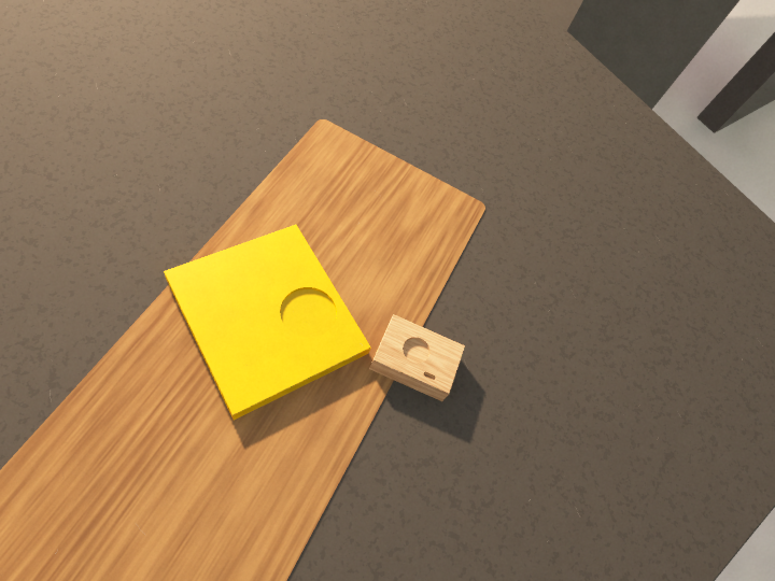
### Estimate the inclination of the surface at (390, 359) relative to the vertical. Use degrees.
89

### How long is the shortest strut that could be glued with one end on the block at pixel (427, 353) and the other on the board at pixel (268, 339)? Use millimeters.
6

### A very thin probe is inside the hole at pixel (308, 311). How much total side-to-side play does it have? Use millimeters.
50

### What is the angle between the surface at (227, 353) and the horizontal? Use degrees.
0

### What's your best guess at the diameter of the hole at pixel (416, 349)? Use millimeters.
25

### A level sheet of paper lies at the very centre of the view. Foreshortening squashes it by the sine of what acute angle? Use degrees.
58

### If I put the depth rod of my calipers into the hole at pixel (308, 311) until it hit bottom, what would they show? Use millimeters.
4

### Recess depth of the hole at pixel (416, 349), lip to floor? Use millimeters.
4

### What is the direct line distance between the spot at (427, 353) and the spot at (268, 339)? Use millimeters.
139

